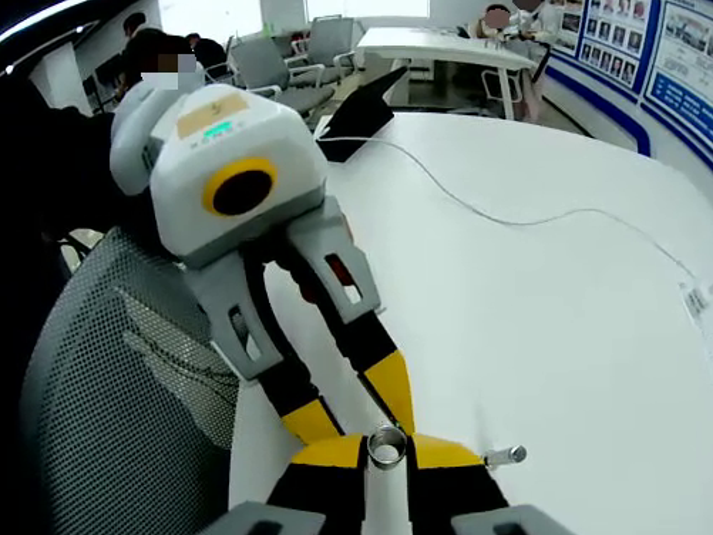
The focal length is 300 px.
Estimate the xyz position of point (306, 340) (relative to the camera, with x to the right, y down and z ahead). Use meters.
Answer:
(-0.046, 0.065, 0.264)

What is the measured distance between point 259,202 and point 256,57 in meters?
2.123

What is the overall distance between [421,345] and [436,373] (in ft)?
0.095

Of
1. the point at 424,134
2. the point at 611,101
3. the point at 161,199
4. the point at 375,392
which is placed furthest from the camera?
the point at 611,101

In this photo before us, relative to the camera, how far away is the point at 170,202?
8.4 centimetres

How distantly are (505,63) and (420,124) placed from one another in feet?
5.157

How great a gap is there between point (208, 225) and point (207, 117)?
0.133ft

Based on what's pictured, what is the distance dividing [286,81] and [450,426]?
2.376 metres

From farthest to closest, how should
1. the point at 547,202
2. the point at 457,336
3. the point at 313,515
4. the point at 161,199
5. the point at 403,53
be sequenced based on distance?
the point at 403,53, the point at 547,202, the point at 457,336, the point at 161,199, the point at 313,515

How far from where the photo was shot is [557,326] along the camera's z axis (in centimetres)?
24.4

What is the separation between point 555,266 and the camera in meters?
0.292

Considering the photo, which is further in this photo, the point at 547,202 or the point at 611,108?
the point at 611,108

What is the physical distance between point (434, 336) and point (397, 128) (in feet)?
1.442

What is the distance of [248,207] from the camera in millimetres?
108

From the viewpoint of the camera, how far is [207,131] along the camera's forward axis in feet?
0.267

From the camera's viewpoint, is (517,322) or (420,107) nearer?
(517,322)

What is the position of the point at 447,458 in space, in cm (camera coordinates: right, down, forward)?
(2.7, 5.8, 7.5)

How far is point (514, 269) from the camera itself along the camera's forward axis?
29.4 cm

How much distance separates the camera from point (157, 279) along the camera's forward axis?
21.0 cm

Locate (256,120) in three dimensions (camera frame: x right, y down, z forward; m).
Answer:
(-0.032, -0.047, 0.084)

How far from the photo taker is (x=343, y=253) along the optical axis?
0.145m

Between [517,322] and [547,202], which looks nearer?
[517,322]

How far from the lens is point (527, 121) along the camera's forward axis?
1.943m
